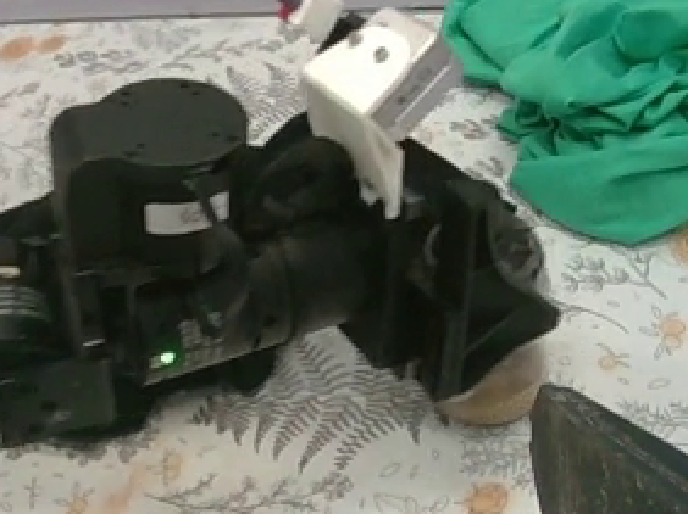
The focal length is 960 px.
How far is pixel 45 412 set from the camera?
358 mm

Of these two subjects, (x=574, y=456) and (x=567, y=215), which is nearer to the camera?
(x=574, y=456)

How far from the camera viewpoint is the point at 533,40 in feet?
2.205

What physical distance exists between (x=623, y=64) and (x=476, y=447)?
27.5 cm

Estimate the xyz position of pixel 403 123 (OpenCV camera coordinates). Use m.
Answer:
(0.023, -0.052, 0.382)

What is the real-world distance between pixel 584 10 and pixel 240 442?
1.138ft

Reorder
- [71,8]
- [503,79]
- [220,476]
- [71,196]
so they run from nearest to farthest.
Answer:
[71,196] → [220,476] → [503,79] → [71,8]

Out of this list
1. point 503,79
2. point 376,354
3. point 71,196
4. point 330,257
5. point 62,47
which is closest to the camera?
point 71,196

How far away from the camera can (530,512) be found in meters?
0.491

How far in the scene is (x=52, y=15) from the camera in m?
0.958

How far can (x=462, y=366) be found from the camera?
17.34 inches

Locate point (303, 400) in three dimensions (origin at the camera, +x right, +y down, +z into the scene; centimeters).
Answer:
(-2.4, 8.5, 56.5)

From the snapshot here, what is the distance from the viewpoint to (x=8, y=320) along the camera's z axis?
34.0cm

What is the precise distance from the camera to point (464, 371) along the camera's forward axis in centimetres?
44.3

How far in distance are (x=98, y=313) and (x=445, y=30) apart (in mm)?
473

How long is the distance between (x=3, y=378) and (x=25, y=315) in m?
0.024

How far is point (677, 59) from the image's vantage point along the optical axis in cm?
60.7

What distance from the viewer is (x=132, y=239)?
340 mm

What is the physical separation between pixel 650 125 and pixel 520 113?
0.291ft

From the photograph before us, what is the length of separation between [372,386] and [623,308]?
151 mm

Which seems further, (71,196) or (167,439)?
(167,439)

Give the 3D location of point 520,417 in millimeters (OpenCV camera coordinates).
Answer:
(96, 88, 528)

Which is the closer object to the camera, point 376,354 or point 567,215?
point 376,354
